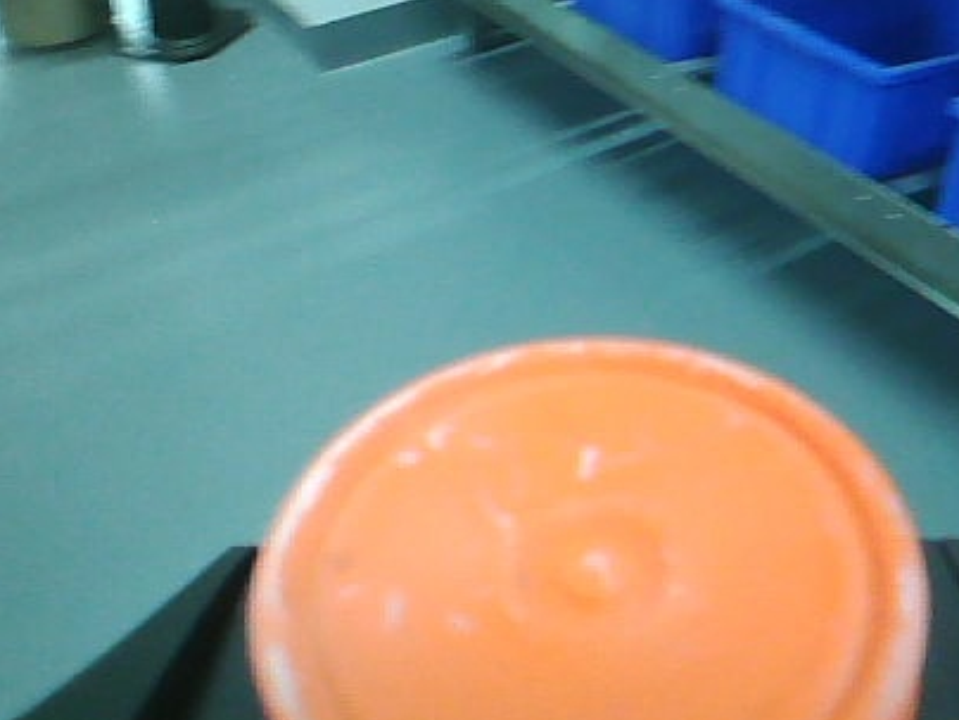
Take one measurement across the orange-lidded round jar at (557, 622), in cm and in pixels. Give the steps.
Real size ≈ 5.2 cm
Opposite edges: (248, 622), (926, 622)
Size in pixels = 926 − 248 = 678 px
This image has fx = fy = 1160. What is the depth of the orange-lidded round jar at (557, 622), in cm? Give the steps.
Distance from the camera = focal length × real size / size in pixels = 1160 × 5.2 / 678 = 8.9 cm
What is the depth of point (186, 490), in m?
1.600
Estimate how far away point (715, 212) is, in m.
2.079
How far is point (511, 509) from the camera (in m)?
0.096
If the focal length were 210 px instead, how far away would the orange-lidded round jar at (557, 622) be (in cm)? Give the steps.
Distance from the camera = focal length × real size / size in pixels = 210 × 5.2 / 678 = 1.6 cm
